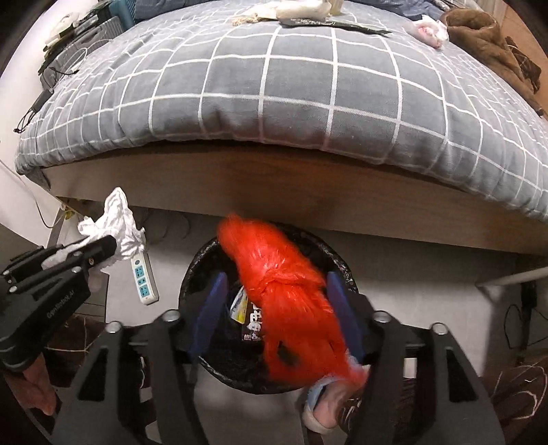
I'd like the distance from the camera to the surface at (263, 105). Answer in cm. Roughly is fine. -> 13 cm or so.
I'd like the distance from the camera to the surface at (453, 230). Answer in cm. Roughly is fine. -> 27 cm or so.
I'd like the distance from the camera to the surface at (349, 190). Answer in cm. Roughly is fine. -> 23 cm or so.
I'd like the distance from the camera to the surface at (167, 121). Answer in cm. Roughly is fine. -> 14 cm or so.
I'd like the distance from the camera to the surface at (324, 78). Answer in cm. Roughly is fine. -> 12 cm or so.
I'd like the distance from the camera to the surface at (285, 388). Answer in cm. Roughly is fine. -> 24 cm or so.
